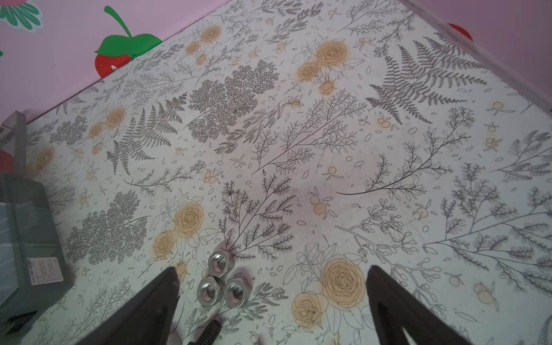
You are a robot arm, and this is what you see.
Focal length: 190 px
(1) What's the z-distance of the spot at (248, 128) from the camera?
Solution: about 26.4 centimeters
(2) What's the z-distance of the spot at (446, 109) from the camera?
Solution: about 21.1 centimeters
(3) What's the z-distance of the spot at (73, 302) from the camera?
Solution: about 24.1 centimeters
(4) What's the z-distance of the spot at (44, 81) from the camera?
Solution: about 38.6 centimeters
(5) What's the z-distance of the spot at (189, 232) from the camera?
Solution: about 23.5 centimeters
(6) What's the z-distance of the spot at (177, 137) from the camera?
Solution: about 28.9 centimeters
